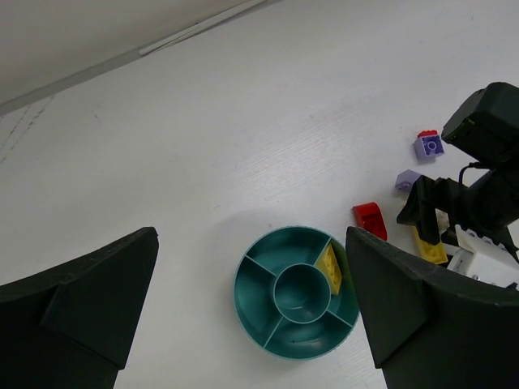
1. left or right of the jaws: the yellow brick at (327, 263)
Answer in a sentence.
Relative to the gripper, the yellow brick at (327, 263) is on the right.
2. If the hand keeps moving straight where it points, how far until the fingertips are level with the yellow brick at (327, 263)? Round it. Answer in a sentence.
The fingertips would draw level with the yellow brick at (327, 263) after a forward move of 10 cm.
